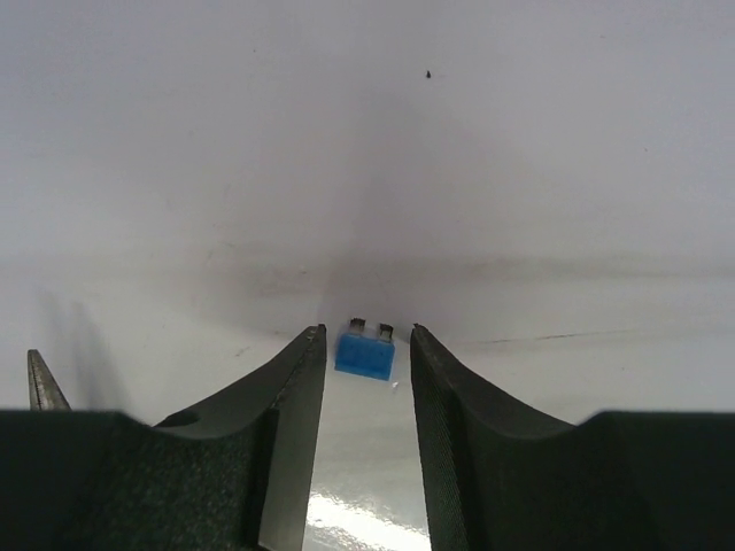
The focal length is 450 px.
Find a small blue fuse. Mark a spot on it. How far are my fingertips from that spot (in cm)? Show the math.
Where the fingertips would meet: at (349, 331), depth ≈ 15.0 cm
Small blue fuse: at (365, 355), depth ≈ 15.2 cm
Forward = object depth - fingertip depth = 15.2 - 15.0 = 0.2 cm
Right of the fingertips ≈ 0.5 cm
Down from the fingertips ≈ 0.8 cm
Total distance = √(forward² + right² + down²) = √(0.2² + 0.5² + 0.8²) = 1.0 cm
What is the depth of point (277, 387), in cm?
9.3
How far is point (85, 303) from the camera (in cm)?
15.3
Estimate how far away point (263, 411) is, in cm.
7.9
